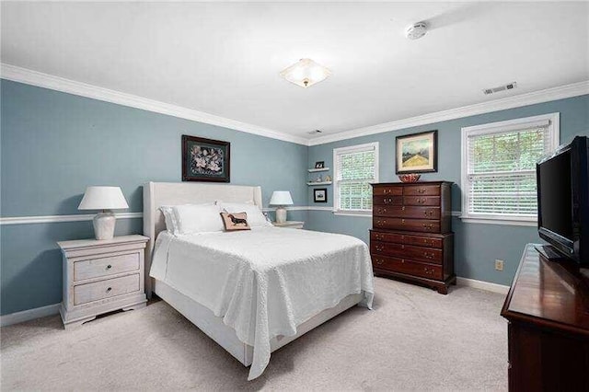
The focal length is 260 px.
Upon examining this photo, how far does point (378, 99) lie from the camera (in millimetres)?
3363

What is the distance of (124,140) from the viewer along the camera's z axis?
323 cm

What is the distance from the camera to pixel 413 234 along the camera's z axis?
3.66 metres

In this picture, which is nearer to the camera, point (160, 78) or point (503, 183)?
point (160, 78)

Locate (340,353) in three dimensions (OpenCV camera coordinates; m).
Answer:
(0.37, 1.25, 2.05)

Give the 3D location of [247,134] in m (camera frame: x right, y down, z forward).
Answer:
(-0.83, -1.07, 4.54)

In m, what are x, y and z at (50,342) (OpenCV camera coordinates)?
(-2.07, 1.24, 2.20)

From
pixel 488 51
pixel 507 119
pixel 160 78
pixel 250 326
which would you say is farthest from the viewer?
pixel 507 119

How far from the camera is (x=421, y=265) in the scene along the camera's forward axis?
3545mm

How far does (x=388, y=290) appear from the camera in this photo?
3.44 m

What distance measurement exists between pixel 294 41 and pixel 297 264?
5.89 ft

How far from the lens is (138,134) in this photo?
334cm

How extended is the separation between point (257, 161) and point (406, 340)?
350cm

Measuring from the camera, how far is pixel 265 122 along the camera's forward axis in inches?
174

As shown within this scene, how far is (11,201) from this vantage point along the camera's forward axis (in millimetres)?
2543

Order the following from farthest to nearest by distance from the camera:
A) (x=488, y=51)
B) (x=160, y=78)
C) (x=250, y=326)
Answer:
(x=160, y=78)
(x=488, y=51)
(x=250, y=326)

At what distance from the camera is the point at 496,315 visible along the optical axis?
2693 millimetres

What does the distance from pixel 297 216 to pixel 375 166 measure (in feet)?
6.19

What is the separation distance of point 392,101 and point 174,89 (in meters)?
2.73

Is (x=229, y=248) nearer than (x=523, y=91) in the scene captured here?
Yes

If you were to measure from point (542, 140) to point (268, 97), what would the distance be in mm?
3366

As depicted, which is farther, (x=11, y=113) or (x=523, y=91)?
(x=523, y=91)

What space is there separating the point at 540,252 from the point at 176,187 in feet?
12.3
